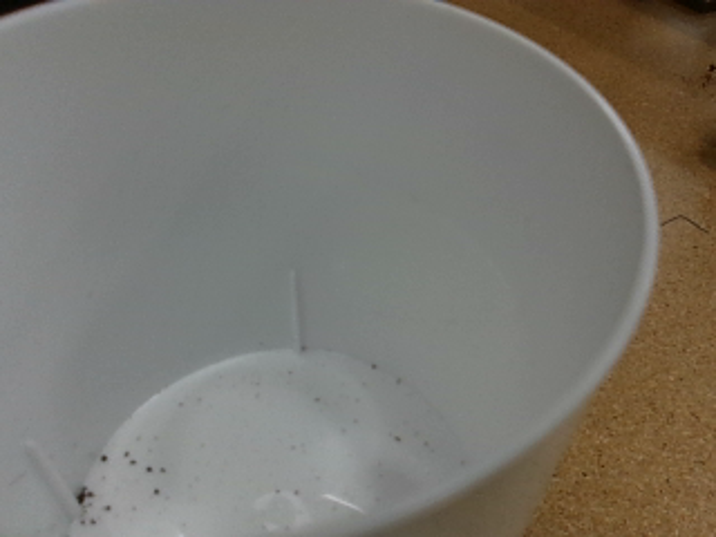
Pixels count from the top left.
**Question:** Looking at this photo, what's the depth of pixel 634,83?
A: 246 millimetres
B: 115 millimetres
C: 529 millimetres
**Answer:** C

**Question:** How far away from the viewer does pixel 623,383 sit?
A: 305 millimetres
B: 668 millimetres
C: 1461 millimetres
**Answer:** A

**Question:** What's the camera depth reading for pixel 685,233?
A: 759 millimetres
B: 390 millimetres
C: 1476 millimetres
**Answer:** B

